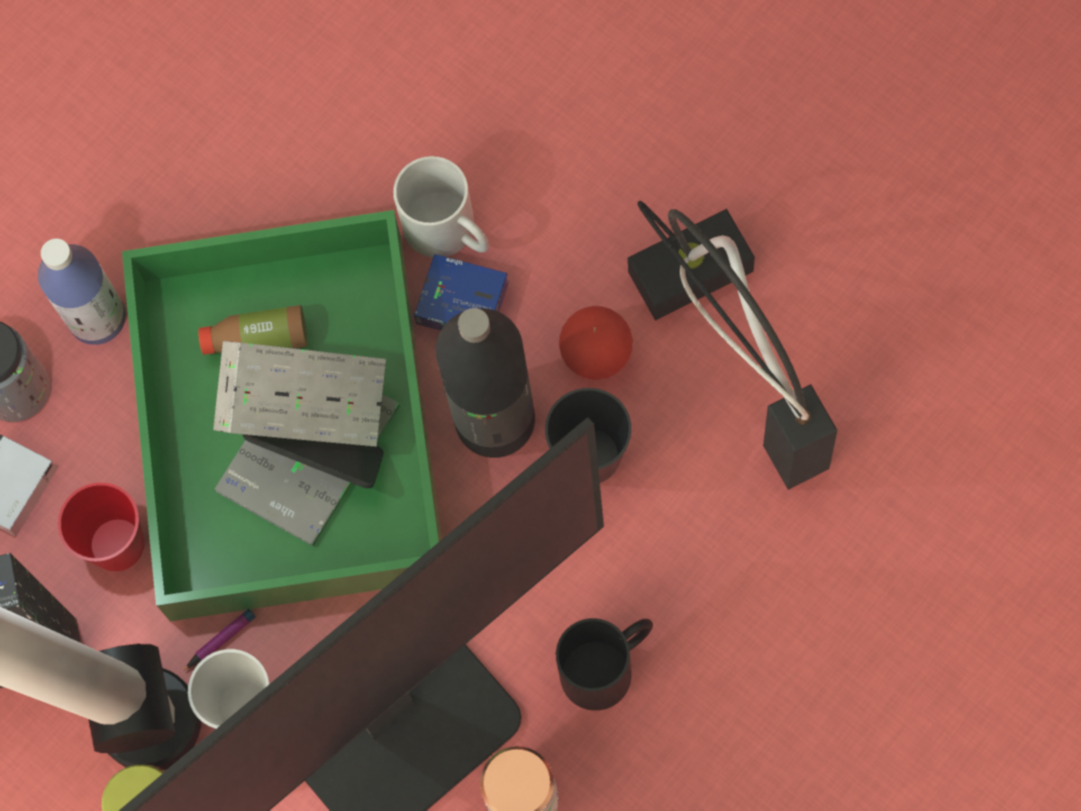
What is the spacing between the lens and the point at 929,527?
2671mm

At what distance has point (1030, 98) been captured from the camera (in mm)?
2817

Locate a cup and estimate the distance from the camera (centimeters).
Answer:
(102,526), 271.3 centimeters

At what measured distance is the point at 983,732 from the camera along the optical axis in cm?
260.1

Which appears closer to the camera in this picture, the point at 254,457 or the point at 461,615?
the point at 461,615

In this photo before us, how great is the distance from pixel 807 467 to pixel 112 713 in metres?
0.762

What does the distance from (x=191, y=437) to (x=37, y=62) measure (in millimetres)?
498

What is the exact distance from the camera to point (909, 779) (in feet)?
8.496

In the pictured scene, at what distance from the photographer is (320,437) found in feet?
8.660

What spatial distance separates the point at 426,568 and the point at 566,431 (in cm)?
52.0

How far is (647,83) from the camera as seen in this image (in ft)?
9.337

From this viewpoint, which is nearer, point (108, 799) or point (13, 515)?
point (108, 799)

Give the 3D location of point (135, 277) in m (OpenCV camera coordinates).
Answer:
(-0.443, -0.140, 2.742)

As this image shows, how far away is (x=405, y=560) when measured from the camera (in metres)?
2.611

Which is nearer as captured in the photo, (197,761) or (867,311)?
(197,761)

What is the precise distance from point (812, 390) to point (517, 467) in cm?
34.5

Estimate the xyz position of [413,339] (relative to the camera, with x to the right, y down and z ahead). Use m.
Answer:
(-0.138, -0.072, 2.723)

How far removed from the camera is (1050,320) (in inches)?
107.68
